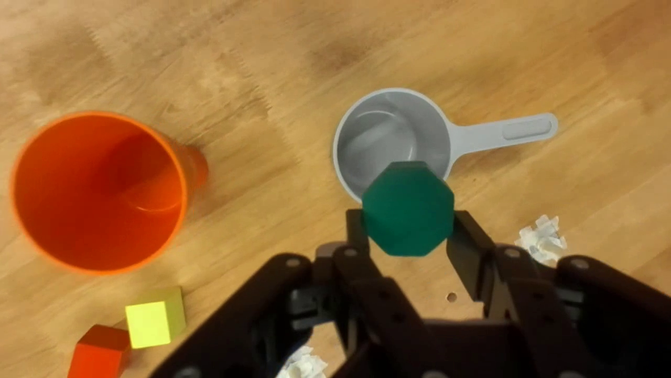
Going left to right through the image, is the small yellow cube located at 154,315 the first of the small yellow cube located at 154,315 and the dark green block located at 409,197 you would count?
yes
If the photo were rotated 180 degrees, which side would the red block located at 101,355 end up on, left or right?
right
Two claims: the small yellow cube located at 154,315 is to the left of the dark green block located at 409,197, or the small yellow cube located at 154,315 is to the right of the dark green block located at 409,197, from the camera's view. Which direction appears in the false claim: left or right?
right
In which direction, right or left, would the red block located at 101,355 travel across the frame if it were brought toward the middle?
right
In a Cartesian frame with y pointing up over the image, would subtracting the y of the dark green block located at 409,197 from the y of the small yellow cube located at 154,315 give a positive or negative number?
negative
At a constant speed, which of the dark green block located at 409,197 or the small yellow cube located at 154,315 would the camera reach sooner if heading straight for it?
the dark green block
